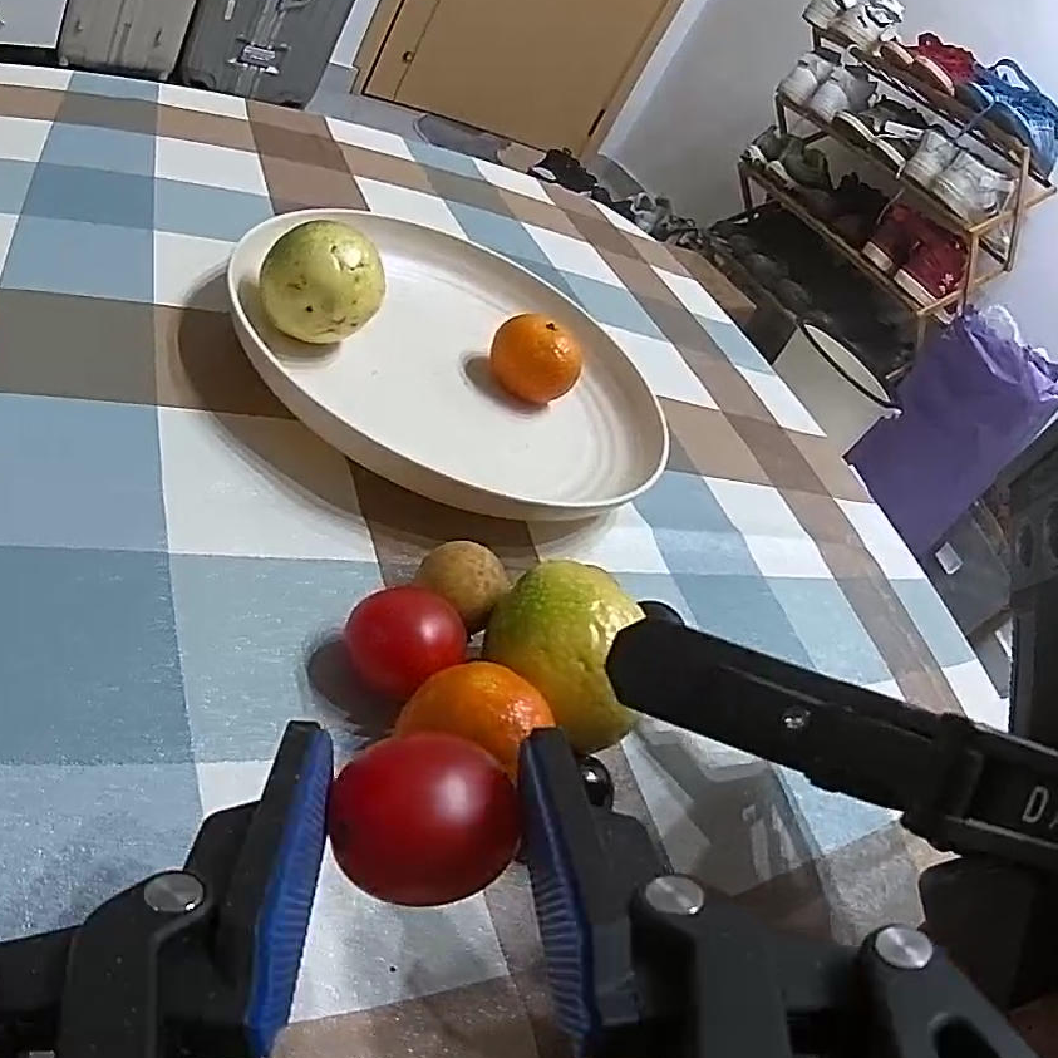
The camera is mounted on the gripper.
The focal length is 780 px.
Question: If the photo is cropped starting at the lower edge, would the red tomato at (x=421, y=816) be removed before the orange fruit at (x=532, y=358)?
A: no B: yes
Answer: B

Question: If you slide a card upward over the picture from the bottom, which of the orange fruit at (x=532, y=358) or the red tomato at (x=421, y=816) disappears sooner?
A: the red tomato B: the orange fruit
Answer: A

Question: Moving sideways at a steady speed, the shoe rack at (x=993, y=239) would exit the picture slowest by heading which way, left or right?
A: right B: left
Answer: B

